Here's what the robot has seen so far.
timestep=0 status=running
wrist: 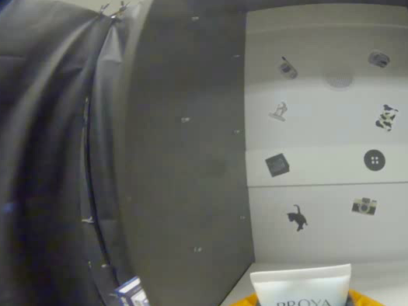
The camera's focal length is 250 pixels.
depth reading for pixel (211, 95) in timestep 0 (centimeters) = 35.5
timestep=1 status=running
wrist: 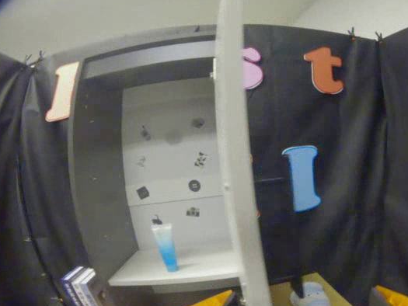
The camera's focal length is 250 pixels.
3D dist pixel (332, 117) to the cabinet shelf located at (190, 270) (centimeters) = 94.2
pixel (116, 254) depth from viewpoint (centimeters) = 62.3
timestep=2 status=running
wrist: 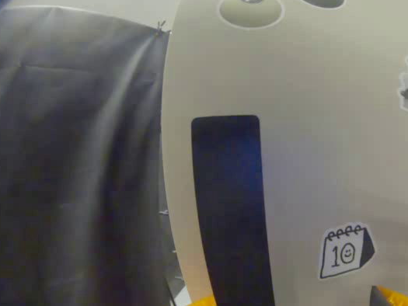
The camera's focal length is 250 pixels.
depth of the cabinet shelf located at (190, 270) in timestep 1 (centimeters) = 55.8
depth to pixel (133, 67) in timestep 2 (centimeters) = 98.0
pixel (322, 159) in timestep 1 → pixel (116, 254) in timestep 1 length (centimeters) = 92.0
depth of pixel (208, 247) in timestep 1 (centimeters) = 71.5
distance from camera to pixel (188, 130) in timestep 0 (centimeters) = 29.7
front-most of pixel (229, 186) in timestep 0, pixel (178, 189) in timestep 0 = pixel (178, 189) in timestep 0
